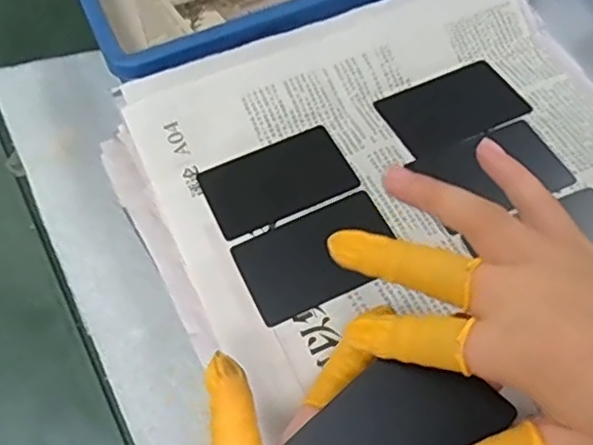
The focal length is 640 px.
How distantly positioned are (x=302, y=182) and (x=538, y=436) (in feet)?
0.645

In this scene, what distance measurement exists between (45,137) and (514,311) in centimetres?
33.5

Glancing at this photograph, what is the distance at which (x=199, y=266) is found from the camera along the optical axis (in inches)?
13.96

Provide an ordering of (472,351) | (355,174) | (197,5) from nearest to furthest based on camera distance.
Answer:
(472,351) → (355,174) → (197,5)

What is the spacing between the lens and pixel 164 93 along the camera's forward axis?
39.3cm

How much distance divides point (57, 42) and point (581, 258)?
429 millimetres

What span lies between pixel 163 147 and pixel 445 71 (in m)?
0.189

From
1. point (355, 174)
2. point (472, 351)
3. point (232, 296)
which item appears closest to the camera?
point (472, 351)

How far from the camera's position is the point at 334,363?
0.912 feet

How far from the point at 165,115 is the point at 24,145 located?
0.111 m

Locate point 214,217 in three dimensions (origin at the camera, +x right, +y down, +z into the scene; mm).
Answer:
(-48, -3, 371)

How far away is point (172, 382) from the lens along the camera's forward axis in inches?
14.24

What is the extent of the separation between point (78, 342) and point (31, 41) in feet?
0.894

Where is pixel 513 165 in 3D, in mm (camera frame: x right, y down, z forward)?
(93, -24, 277)

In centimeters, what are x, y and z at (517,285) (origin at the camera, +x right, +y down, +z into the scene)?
(8.3, 2.4, 24.2)

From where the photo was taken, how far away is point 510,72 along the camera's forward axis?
0.424m

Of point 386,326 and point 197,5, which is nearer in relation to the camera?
point 386,326

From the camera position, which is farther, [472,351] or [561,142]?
[561,142]

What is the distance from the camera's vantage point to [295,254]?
355 mm

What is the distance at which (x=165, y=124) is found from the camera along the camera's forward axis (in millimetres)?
389

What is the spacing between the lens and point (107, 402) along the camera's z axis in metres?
0.353

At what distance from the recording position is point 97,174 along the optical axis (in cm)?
43.5
